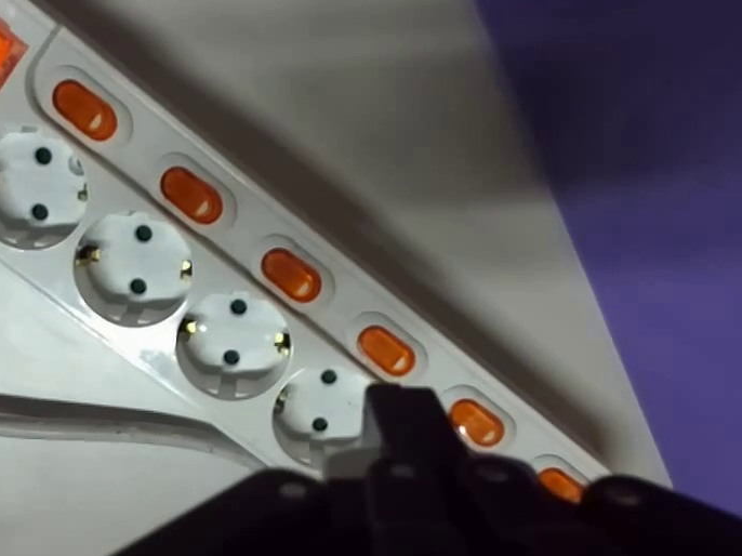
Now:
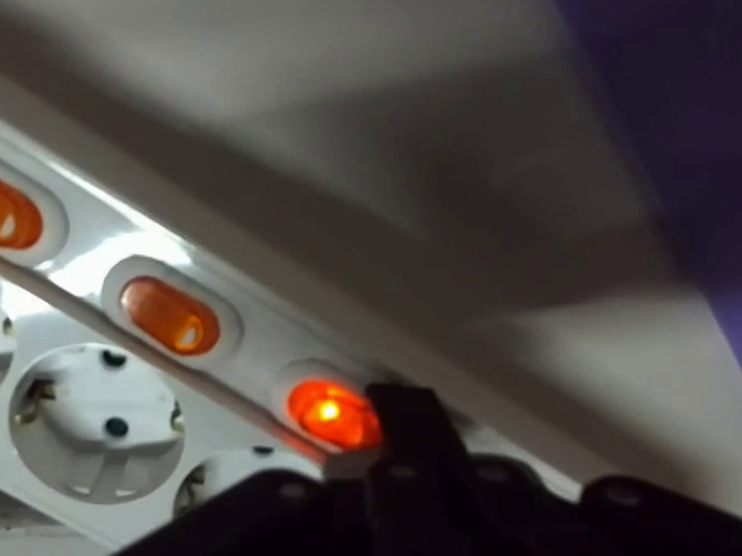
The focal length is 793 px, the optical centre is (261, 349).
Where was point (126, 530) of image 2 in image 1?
[236, 422]
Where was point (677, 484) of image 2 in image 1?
[590, 435]
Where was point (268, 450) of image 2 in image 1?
[333, 379]
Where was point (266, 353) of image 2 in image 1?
[347, 305]
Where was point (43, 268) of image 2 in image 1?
[217, 238]
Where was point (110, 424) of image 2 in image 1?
[227, 355]
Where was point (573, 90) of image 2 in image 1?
[537, 167]
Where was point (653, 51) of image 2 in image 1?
[585, 148]
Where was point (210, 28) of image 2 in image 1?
[321, 106]
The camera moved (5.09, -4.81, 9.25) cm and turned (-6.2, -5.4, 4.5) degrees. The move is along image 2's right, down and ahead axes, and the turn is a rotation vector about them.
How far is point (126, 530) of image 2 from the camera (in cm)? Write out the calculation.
Match in image 1: (236, 422)
Lens distortion: small
Corrected for the turn = (236, 422) rotated by (6.2, 5.4, -4.5) degrees = (313, 335)
Shift in y = 335 - 530 = -195 px
Pixels from centre = 335 - 349 = -14 px
Depth = (focal length · move down - pixels from centre · move ahead) / shift = (793 · (-4.81) - (-14) · 9.25) / (-195) = (-3814.33 - (-129.5)) / (-195) = -3684.83 / (-195) = 18.9 cm
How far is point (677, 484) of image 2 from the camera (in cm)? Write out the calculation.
Match in image 1: (590, 435)
Lens distortion: small
Corrected for the turn = (590, 435) rotated by (6.2, 5.4, -4.5) degrees = (682, 321)
Shift in y = 321 - 484 = -163 px
Pixels from centre = 321 - 349 = -28 px
Depth = (focal length · move down - pixels from centre · move ahead) / shift = (793 · (-4.81) - (-28) · 9.25) / (-163) = (-3814.33 - (-259)) / (-163) = -3555.33 / (-163) = 21.8 cm
